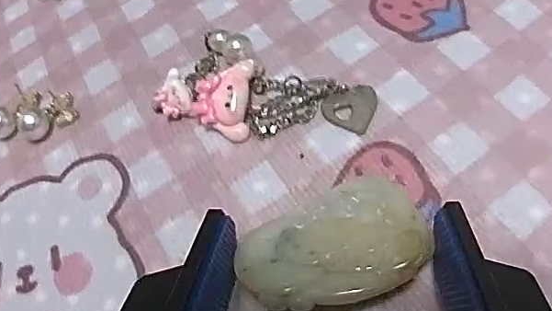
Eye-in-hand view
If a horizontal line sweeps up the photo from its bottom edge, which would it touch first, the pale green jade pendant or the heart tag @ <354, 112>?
the pale green jade pendant

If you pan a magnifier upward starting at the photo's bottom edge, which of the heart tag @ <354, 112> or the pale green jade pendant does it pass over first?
the pale green jade pendant

